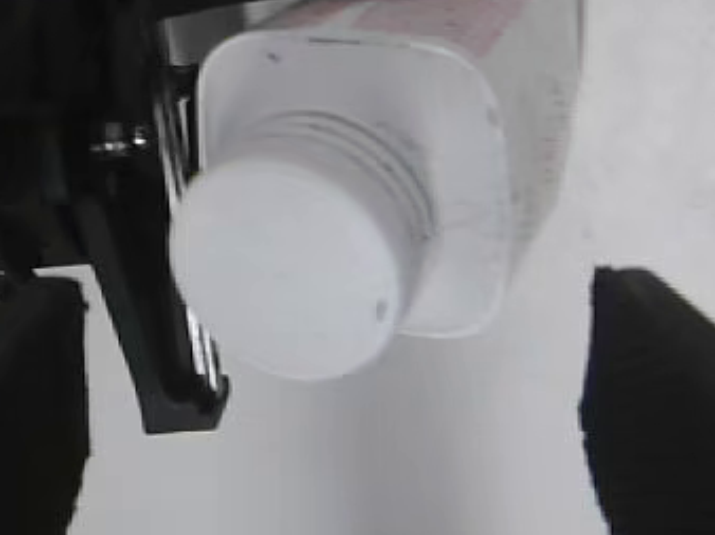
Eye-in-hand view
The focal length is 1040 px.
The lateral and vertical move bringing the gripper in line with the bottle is 0.6 cm to the right and 0.4 cm up.
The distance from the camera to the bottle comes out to 14.9 cm.
